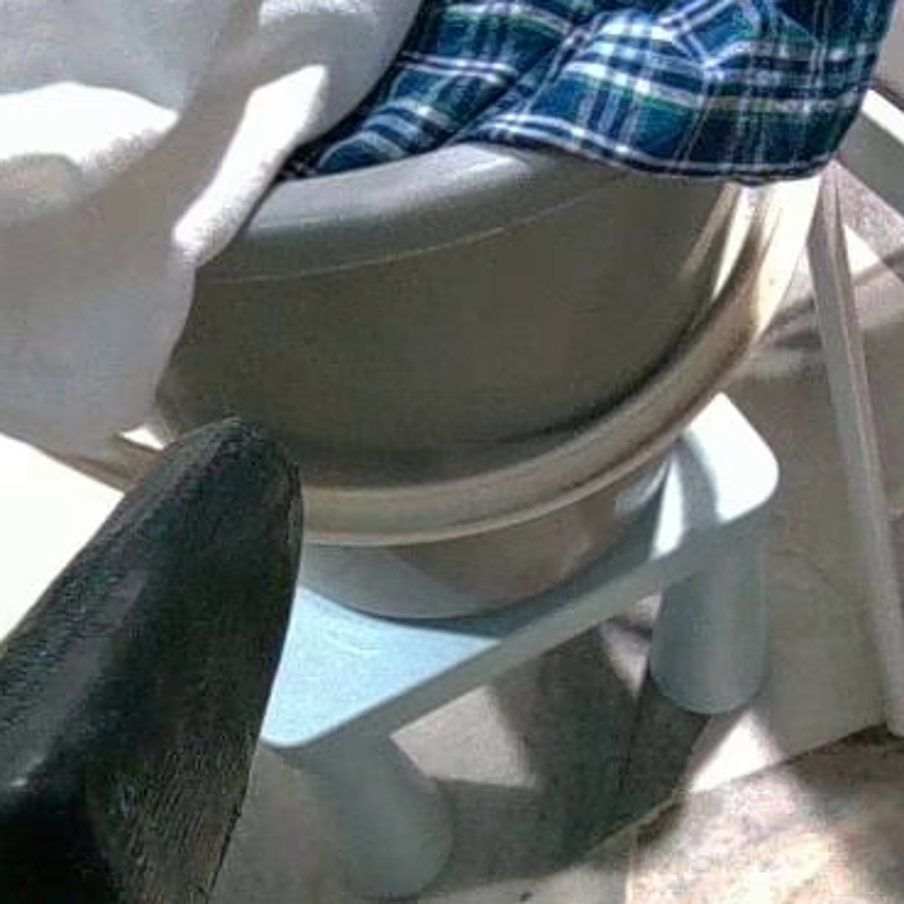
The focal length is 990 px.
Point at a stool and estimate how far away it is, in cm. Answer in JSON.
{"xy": [357, 673], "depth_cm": 47.0}
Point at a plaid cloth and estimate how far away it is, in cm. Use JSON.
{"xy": [699, 47], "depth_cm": 19.8}
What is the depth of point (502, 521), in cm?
30.7
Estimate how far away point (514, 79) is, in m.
0.212
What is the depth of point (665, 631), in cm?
67.7
